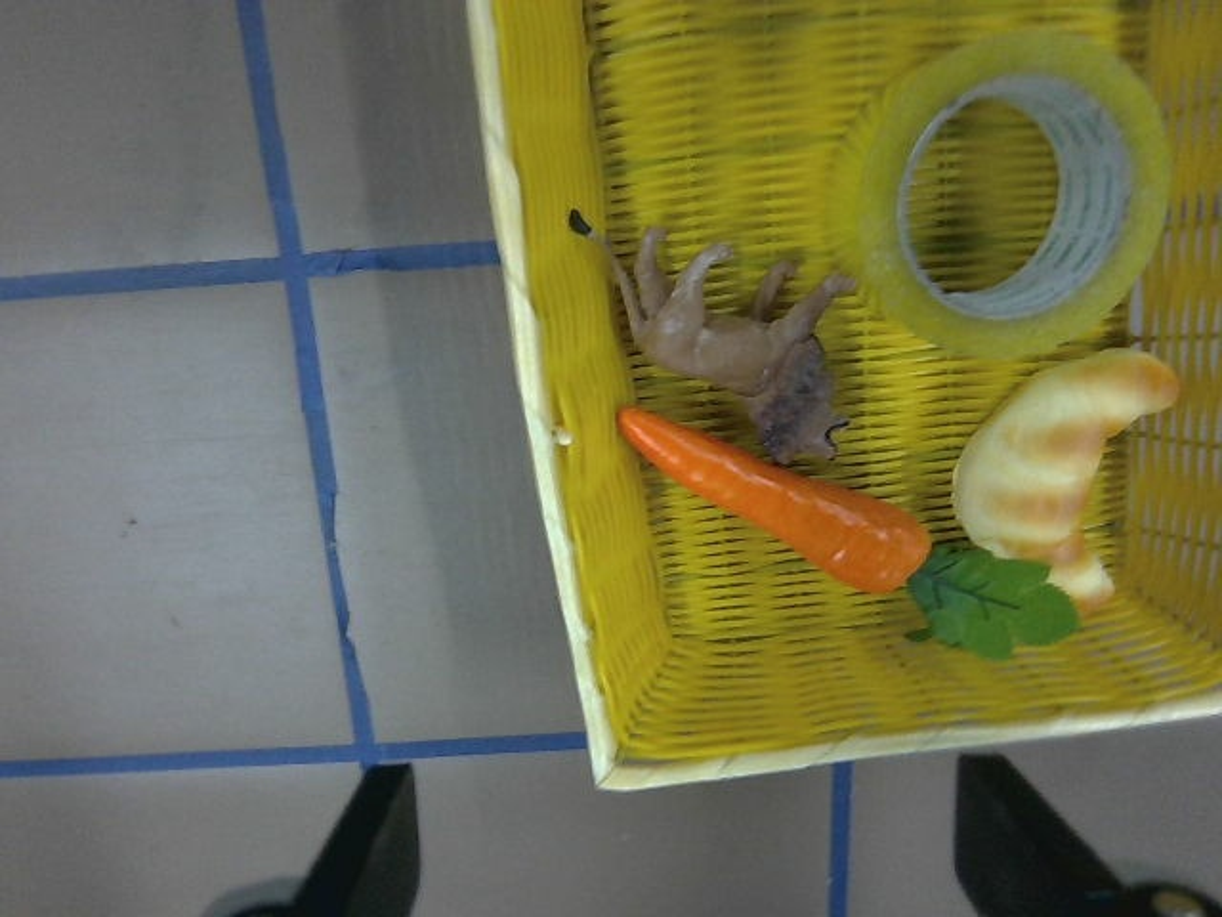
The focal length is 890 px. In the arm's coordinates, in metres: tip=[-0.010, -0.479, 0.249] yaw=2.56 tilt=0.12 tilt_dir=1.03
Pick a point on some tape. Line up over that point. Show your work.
Tape: at (1093, 106)
Going straight down, the gripper lands at: (643, 481)
Offset right in the picture ≈ 0.155 m
Offset up in the picture ≈ 0.139 m
Picture right, in the arm's axes = (cos(yaw), sin(yaw)) = (cos(2.56), sin(2.56)) = (-0.836, 0.549)
Picture up, in the arm's axes = (-sin(yaw), cos(yaw)) = (-0.549, -0.836)
Move = offset right × picture right + offset up × picture up = 0.155 × (-0.836, 0.549) + 0.139 × (-0.549, -0.836) = (-0.206, -0.031) m
Goal = tip + move = (-0.010, -0.479) + (-0.206, -0.031) = (-0.216, -0.510) m
Distance to move = √((-0.206)² + (-0.031)²) = 0.208 m
Lined up before moving (within 0.02 m)? 0.208 ≥ 0.02, so no
